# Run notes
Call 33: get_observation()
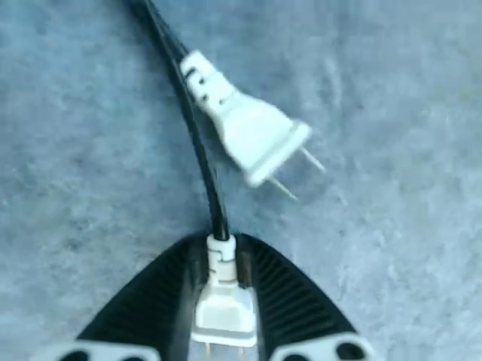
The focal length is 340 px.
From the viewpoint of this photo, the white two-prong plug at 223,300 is 12 centimetres away.
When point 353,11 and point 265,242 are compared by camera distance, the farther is point 265,242.
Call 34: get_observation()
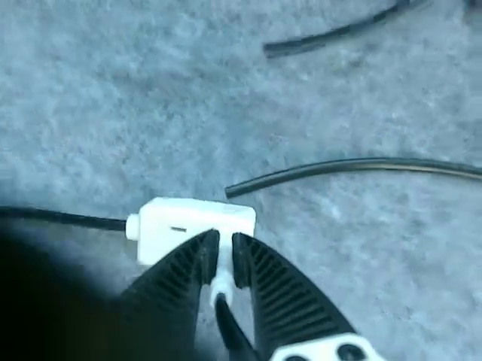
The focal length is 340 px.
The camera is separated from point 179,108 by 13 centimetres.
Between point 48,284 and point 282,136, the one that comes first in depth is point 282,136.
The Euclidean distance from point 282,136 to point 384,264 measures 7 centimetres.
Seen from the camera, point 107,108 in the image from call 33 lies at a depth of 10 centimetres.
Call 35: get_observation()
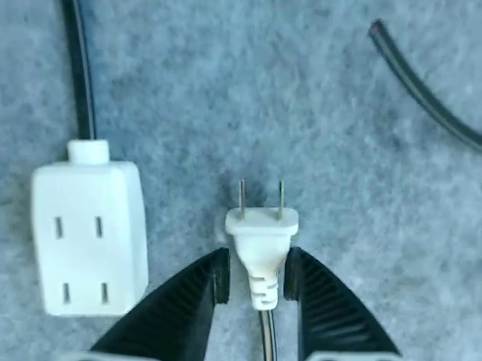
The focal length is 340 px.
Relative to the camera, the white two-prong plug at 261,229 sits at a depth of 12 centimetres.
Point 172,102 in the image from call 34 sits 13 centimetres from the camera.
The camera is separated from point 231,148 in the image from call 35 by 14 centimetres.
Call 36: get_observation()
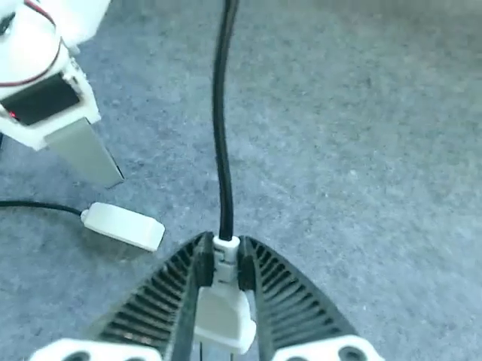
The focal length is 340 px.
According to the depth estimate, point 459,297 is 25 centimetres from the camera.
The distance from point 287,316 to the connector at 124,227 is 17 centimetres.
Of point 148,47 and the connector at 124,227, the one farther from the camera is point 148,47.
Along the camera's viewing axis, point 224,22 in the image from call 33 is 9 centimetres out.
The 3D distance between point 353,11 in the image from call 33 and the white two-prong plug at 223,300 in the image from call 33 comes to 10 centimetres.
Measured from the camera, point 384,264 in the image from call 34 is 14 centimetres away.
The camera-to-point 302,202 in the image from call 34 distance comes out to 14 centimetres.
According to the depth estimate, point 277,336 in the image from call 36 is 8 centimetres from the camera.
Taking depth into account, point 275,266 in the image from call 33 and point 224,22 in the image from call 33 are 7 centimetres apart.
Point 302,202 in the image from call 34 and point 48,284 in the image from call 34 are 12 centimetres apart.
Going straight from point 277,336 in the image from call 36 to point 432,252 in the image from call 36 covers 23 centimetres.
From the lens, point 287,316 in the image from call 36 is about 9 centimetres away.
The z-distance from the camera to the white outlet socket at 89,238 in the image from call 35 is 13 centimetres.
